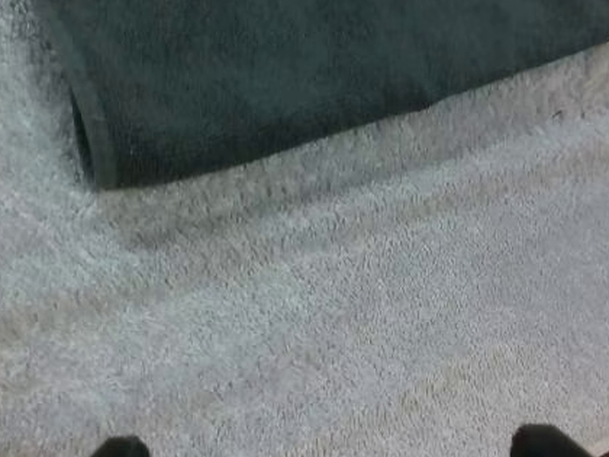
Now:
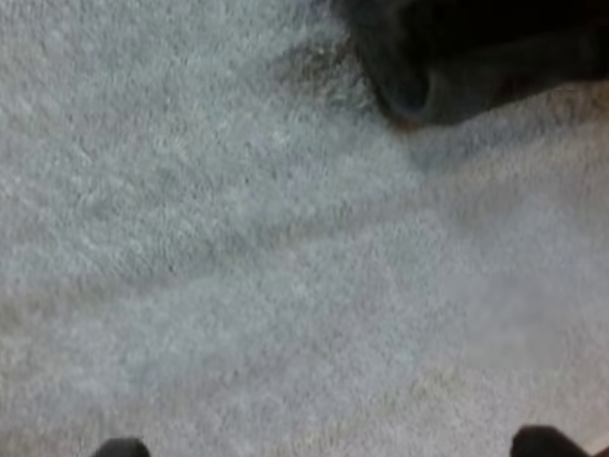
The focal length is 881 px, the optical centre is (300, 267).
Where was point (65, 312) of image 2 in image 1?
[63, 325]
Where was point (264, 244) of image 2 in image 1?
[258, 257]
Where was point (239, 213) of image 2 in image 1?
[234, 227]
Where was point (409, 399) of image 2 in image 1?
[402, 410]
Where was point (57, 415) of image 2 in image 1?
[55, 426]
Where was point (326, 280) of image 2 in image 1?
[320, 293]
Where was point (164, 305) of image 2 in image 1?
[160, 318]
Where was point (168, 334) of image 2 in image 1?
[164, 346]
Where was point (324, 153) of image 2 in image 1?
[317, 167]
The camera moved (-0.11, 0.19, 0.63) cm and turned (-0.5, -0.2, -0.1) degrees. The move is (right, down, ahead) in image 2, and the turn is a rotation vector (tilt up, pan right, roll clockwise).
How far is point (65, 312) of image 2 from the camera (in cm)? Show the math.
Same point in image 1: (63, 325)
Lens distortion: small
Corrected for the turn = (63, 325) rotated by (0.5, 0.2, 0.1) degrees = (66, 317)
Shift in y = 317 - 312 = 5 px, too small to triangulate
Depth ≈ 31.1 cm
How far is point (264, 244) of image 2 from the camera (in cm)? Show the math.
Same point in image 1: (258, 257)
Lens distortion: small
Corrected for the turn = (258, 257) rotated by (0.5, 0.2, 0.1) degrees = (261, 249)
Shift in y = 249 - 244 = 5 px, too small to triangulate
Depth ≈ 34.6 cm
